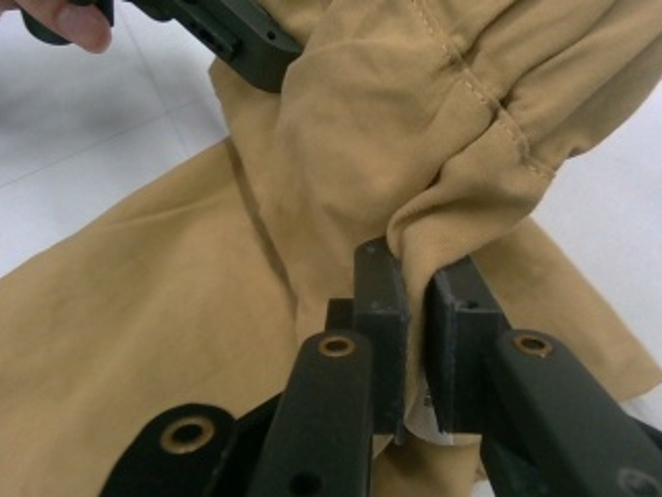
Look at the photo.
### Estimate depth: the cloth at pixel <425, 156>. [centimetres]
8.9

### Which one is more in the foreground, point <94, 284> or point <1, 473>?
point <1, 473>

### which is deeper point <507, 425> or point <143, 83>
point <143, 83>

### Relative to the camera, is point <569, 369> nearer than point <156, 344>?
Yes.

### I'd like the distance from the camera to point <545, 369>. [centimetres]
6.1

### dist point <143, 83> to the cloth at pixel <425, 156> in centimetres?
23.6

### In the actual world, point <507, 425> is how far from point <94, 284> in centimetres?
17.2

